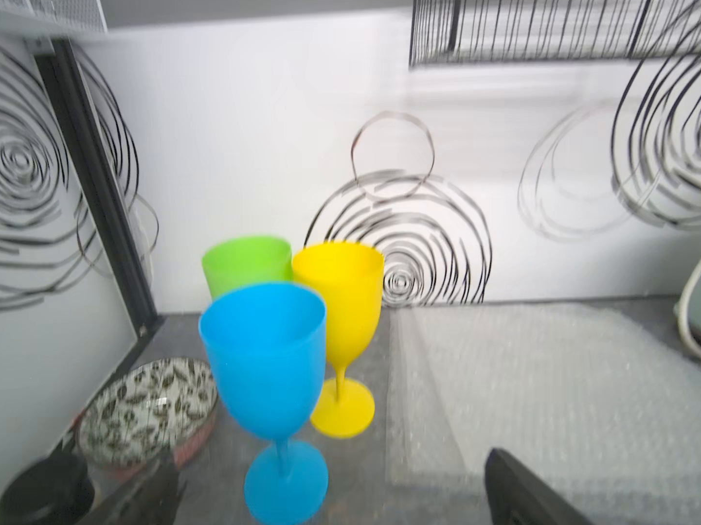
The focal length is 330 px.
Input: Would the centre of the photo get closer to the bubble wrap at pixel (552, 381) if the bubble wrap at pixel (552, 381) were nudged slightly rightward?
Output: no
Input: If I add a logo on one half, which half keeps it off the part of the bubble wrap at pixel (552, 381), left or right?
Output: left
